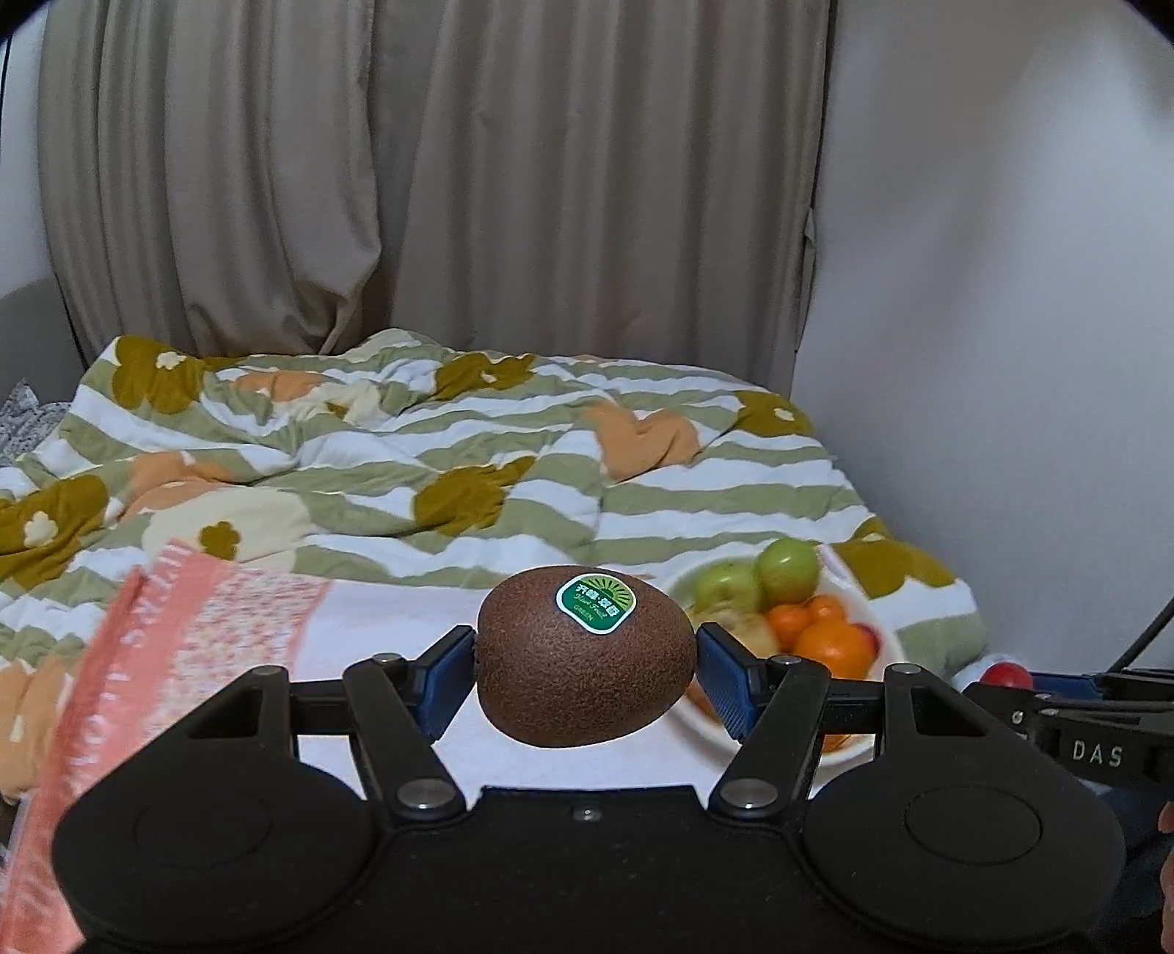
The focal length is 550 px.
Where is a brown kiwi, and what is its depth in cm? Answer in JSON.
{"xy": [556, 684], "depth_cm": 12.7}
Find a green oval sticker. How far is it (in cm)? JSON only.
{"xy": [596, 601], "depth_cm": 13.9}
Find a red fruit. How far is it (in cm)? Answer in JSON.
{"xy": [1004, 674], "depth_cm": 18.5}
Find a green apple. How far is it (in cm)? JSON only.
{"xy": [789, 564], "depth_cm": 39.9}
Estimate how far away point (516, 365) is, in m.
1.247
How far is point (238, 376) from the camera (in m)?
0.958
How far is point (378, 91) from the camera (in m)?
0.950
